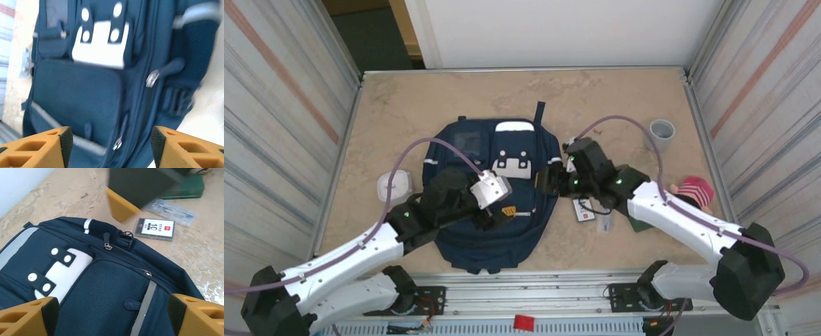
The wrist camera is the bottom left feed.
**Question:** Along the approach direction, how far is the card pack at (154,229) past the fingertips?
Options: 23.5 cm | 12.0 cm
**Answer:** 23.5 cm

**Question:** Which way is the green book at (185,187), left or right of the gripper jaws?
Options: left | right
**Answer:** right

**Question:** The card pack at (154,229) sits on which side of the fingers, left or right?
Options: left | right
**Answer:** right

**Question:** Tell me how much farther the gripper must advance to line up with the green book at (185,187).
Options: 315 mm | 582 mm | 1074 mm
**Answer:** 315 mm

